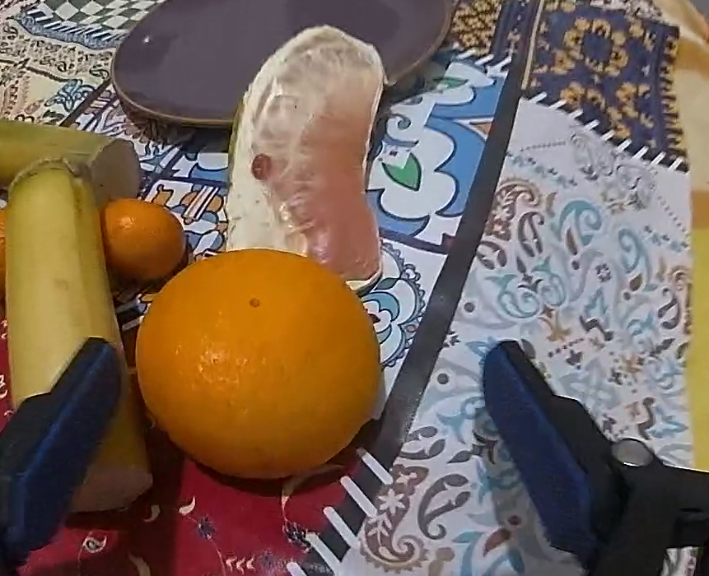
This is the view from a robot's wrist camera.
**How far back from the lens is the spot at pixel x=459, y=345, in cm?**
about 15.5 centimetres

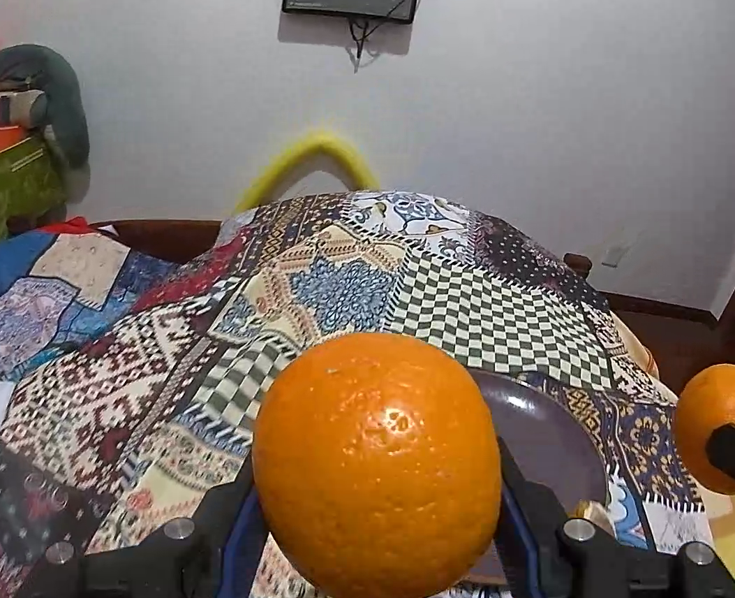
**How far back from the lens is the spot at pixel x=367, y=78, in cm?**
about 126.0 centimetres

